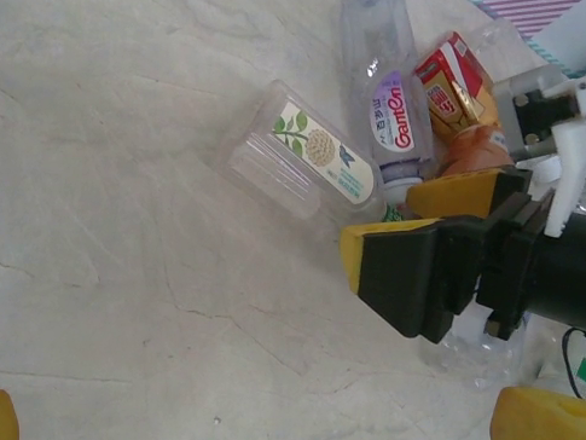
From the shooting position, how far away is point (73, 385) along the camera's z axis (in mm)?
233

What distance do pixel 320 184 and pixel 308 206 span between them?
33 millimetres

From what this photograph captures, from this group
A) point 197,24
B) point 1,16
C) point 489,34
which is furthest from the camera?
point 489,34

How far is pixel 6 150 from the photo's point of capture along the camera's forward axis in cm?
25.6

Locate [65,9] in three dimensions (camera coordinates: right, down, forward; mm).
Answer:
(-152, -141, 307)

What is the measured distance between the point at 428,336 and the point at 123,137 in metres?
0.215

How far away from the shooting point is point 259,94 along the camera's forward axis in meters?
0.367

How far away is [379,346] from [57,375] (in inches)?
8.45

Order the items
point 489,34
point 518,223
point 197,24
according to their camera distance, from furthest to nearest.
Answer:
point 489,34 → point 197,24 → point 518,223

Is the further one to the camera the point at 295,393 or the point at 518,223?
the point at 295,393

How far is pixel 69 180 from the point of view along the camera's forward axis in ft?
0.882

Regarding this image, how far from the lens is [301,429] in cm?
29.0

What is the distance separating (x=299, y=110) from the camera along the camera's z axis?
292 millimetres

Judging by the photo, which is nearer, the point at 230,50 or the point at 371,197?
the point at 371,197

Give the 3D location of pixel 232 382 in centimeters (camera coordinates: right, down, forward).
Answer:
(-3.6, 9.7, 27.8)

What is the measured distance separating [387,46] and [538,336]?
11.16 inches

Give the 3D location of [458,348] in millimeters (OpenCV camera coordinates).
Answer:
(129, 101, 381)

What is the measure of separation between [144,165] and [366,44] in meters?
0.201

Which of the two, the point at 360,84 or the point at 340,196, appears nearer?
the point at 340,196

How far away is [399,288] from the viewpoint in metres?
0.238

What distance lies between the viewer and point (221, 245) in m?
0.306

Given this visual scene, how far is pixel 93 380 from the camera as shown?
239 millimetres

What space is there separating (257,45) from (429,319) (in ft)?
0.846
